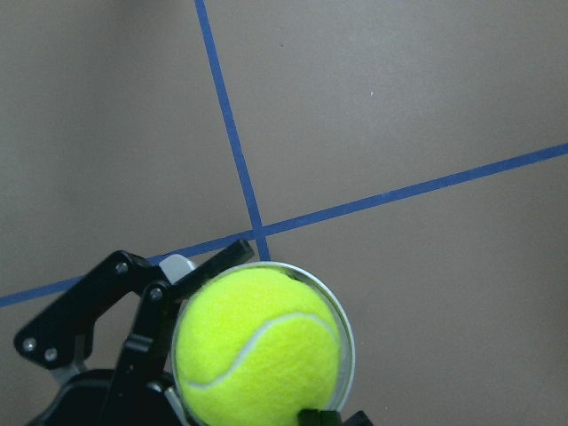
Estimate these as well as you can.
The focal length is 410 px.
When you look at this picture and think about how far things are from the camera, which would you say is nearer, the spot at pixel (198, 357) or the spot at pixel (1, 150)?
The spot at pixel (198, 357)
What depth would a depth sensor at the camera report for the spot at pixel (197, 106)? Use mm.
428 mm
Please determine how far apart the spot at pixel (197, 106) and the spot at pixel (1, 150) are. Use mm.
220 mm
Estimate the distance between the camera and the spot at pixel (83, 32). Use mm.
459 mm
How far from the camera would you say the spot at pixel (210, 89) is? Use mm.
430 mm
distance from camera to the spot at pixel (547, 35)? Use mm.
404 mm
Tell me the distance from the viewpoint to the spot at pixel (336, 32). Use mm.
428 mm
